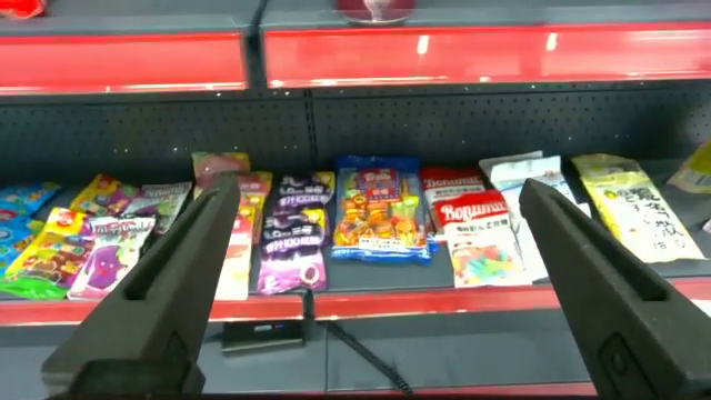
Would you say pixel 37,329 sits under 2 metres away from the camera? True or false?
true
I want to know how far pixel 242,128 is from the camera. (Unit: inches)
27.4
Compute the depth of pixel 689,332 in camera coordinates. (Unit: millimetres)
71
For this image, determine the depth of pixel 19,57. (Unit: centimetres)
27.4
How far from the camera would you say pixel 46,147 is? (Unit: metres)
0.716
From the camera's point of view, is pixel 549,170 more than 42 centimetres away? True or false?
true
